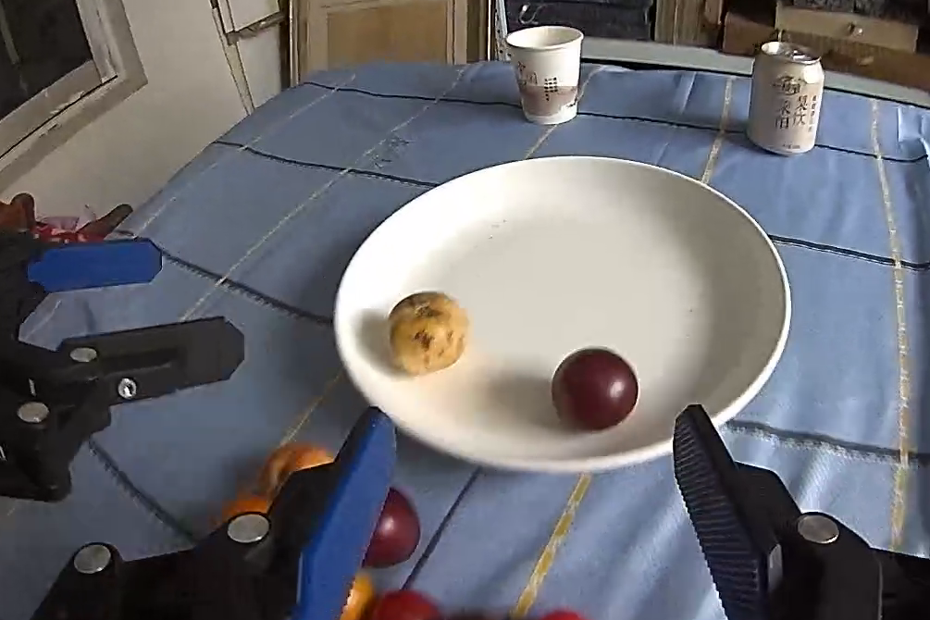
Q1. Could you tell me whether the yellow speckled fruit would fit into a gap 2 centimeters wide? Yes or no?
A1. no

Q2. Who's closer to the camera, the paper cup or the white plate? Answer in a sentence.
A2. Between the paper cup and the white plate, the lens is nearest to the white plate.

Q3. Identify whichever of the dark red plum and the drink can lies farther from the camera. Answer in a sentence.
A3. In terms of distance to the camera, between the dark red plum and the drink can the larger belongs to the drink can.

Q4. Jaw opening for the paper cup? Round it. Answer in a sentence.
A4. The true width of the paper cup is 6 centimeters.

